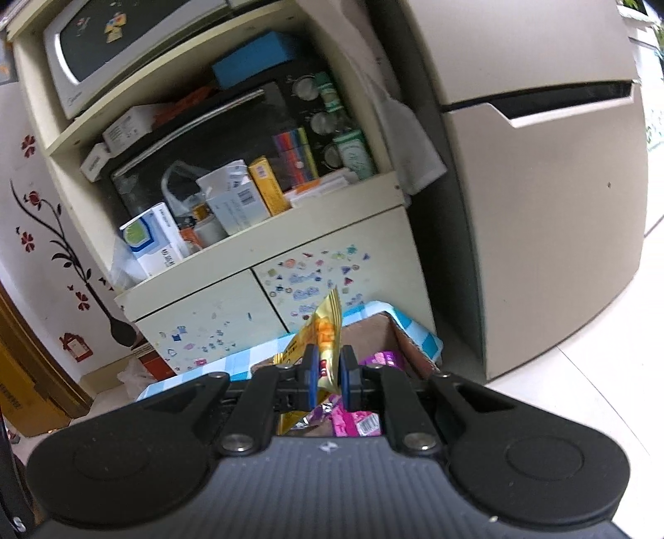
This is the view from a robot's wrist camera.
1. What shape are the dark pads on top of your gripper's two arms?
Round, like discs
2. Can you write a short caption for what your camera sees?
A gripper reaches toward snack packets in a box beside a cluttered cabinet and a refrigerator.
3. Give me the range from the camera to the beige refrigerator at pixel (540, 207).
approx. 393 mm
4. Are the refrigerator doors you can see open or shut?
The refrigerator doors are shut.
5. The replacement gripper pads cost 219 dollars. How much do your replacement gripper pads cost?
They cost 219 dollars.
